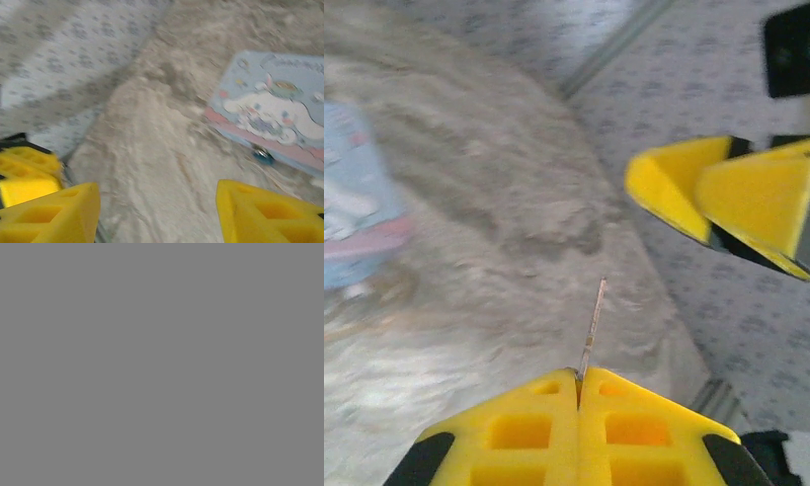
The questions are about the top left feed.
can u tell if the tin at (x=278, y=109) is left or right of gripper
Answer:
right
What's the z-distance of the tin at (x=278, y=109) from the camera?
Answer:
267 mm
